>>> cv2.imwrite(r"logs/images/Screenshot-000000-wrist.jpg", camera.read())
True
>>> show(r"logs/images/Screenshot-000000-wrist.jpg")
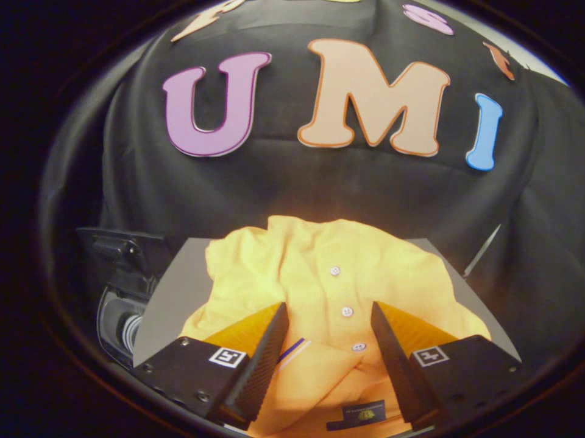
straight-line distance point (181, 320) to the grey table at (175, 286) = 7.5 centimetres
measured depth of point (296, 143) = 40.8 centimetres
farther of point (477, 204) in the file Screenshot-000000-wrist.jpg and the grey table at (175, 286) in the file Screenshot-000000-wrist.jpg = point (477, 204) in the file Screenshot-000000-wrist.jpg
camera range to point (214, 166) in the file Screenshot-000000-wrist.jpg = 44.0 centimetres
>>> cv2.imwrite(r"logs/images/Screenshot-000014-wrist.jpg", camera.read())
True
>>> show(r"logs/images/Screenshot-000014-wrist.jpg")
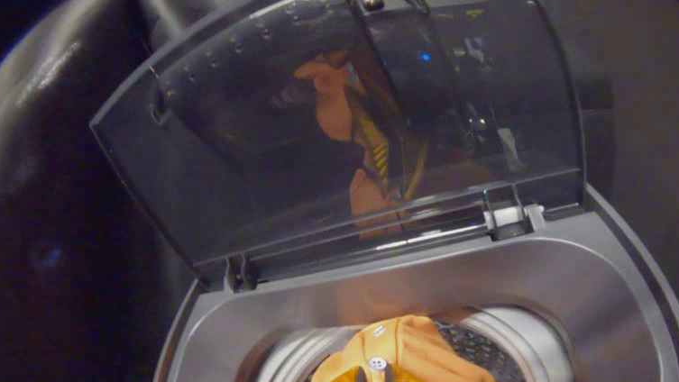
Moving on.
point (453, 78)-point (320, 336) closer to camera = point (453, 78)
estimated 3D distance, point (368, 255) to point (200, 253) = 17.6 centimetres
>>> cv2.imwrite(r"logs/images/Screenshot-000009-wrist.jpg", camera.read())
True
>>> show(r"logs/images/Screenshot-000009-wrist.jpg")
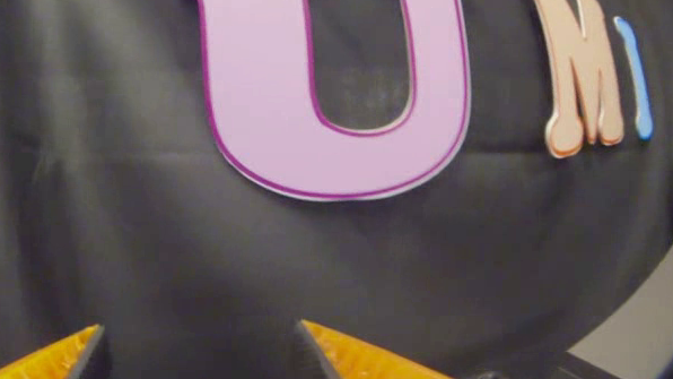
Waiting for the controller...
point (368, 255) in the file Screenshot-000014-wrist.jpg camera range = 23.0 centimetres
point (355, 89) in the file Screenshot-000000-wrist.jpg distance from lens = 32.5 centimetres
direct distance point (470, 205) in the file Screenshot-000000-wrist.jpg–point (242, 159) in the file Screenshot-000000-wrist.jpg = 69.7 centimetres
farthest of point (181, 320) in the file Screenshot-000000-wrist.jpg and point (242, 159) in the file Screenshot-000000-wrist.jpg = point (242, 159) in the file Screenshot-000000-wrist.jpg
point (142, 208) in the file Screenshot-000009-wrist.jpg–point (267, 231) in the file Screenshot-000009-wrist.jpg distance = 11.0 centimetres
